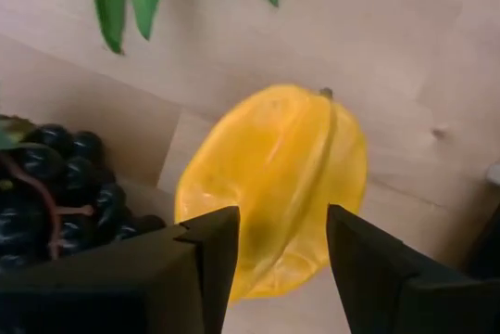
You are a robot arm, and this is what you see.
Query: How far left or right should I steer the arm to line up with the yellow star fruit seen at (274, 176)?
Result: Left by 3 mm.
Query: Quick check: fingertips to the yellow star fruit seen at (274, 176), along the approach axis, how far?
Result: 7 mm.
